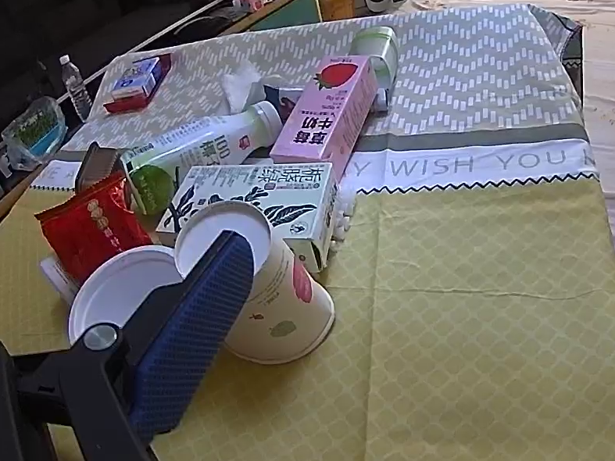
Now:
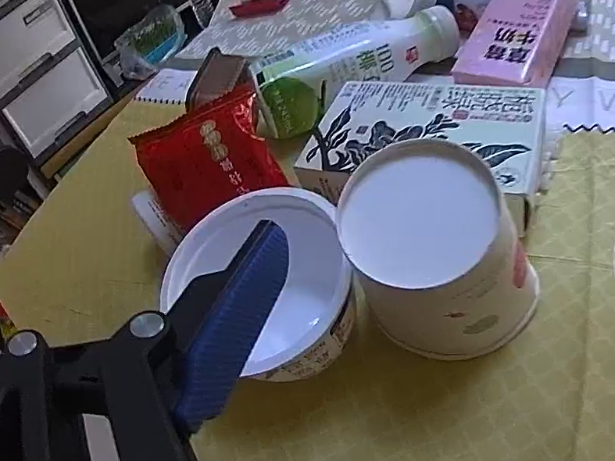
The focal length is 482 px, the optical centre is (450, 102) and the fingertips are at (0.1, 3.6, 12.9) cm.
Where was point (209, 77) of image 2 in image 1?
[91, 167]
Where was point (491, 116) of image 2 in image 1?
[291, 185]
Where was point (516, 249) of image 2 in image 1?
[294, 271]
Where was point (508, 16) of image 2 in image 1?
[313, 106]
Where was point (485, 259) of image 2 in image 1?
[261, 274]
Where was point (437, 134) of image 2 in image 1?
[251, 200]
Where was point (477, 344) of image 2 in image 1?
[288, 348]
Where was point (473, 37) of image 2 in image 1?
[286, 126]
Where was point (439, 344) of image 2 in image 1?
[260, 350]
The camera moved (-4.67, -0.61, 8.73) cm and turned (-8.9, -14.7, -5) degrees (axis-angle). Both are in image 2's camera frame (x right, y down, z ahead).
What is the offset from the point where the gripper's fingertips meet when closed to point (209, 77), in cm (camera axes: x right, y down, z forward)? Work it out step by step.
Same point in image 1: (91, 167)
Lens distortion: too large to triangulate
Depth ≈ 29.2 cm
Right of the camera ≈ -16.0 cm
Down from the camera ≈ -1.7 cm
Offset = (right, down, depth) - fingertips = (-16.0, -1.7, 29.2) - (0.1, 3.6, 12.9) = (-16.1, -5.3, 16.3) cm
Between the fingers? no
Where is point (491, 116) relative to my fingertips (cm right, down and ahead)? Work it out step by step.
Same point in image 1: (291, 185)
Lens distortion: too large to triangulate
Depth ≈ 23.9 cm
Right of the camera = (x - centre x) × depth / focal length = (491 - 450) × 23.9 / 482 = 2.0 cm
Down from the camera = (y - centre y) × depth / focal length = (116 - 102) × 23.9 / 482 = 0.7 cm
Offset = (right, down, depth) - fingertips = (2.0, 0.7, 23.9) - (0.1, 3.6, 12.9) = (1.9, -2.9, 11.0) cm
Between the fingers? no
